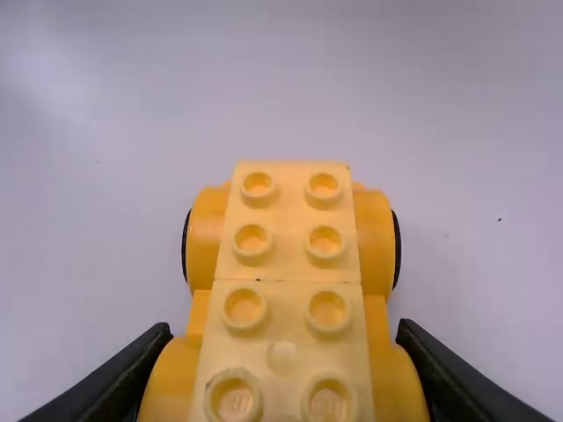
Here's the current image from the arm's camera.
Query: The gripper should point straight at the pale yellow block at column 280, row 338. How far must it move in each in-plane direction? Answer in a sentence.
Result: The in-plane displacement between the gripper axis and the pale yellow block at column 280, row 338 amounts to 0.001 metres left and 0.022 metres up.
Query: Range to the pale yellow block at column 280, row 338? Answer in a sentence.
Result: Along the camera's viewing axis, the pale yellow block at column 280, row 338 is 0.067 metres out.
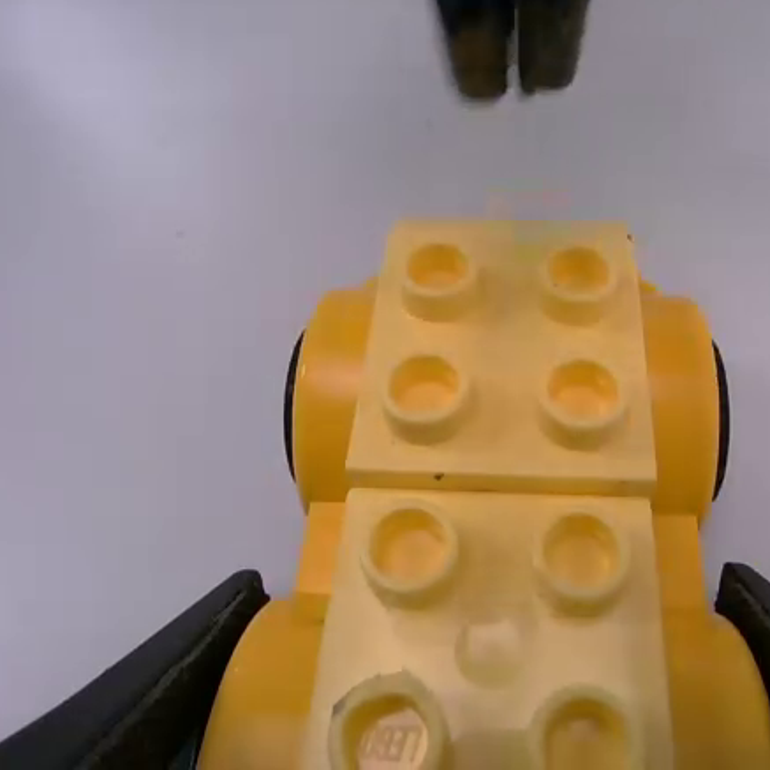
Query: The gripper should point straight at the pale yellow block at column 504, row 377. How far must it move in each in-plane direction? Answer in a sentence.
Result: The in-plane displacement between the gripper axis and the pale yellow block at column 504, row 377 amounts to 0.001 metres right and 0.037 metres up.
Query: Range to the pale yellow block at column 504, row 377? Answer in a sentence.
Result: Along the camera's viewing axis, the pale yellow block at column 504, row 377 is 0.076 metres out.
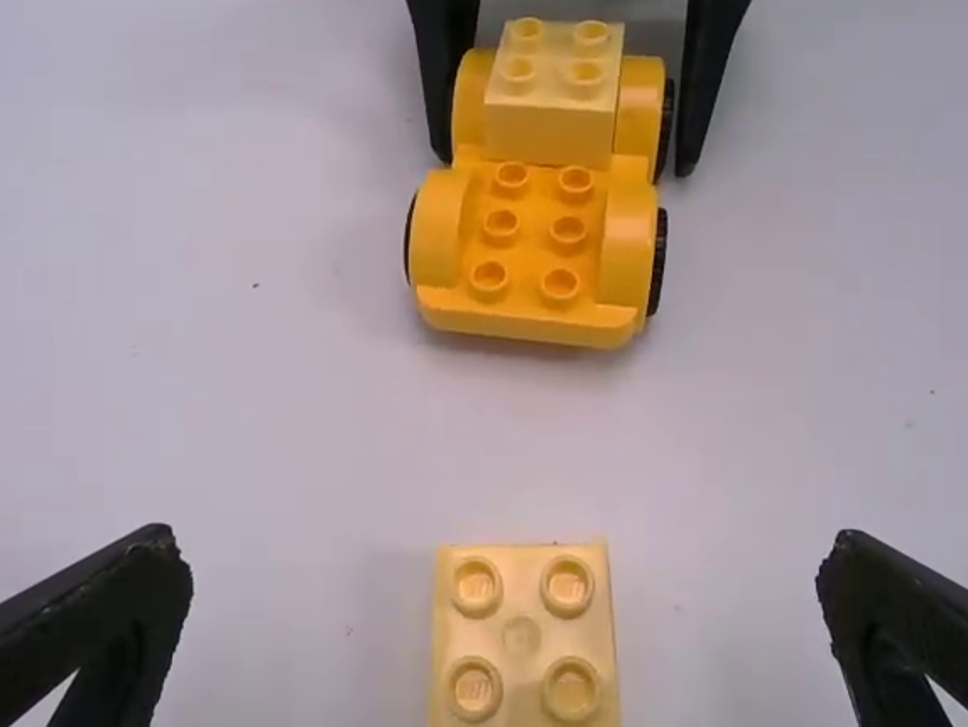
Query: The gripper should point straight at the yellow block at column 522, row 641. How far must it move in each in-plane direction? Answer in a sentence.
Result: The in-plane displacement between the gripper axis and the yellow block at column 522, row 641 amounts to 0.004 metres right and 0.024 metres down.
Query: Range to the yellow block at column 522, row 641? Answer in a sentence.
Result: Along the camera's viewing axis, the yellow block at column 522, row 641 is 0.112 metres out.
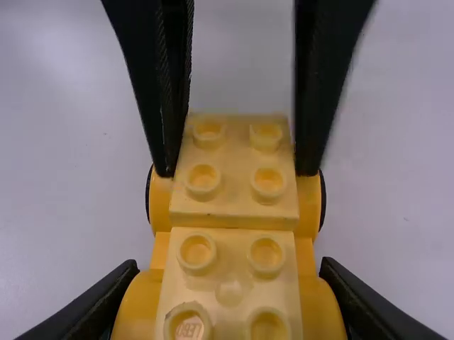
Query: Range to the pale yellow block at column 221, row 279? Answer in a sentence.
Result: Along the camera's viewing axis, the pale yellow block at column 221, row 279 is 0.063 metres out.
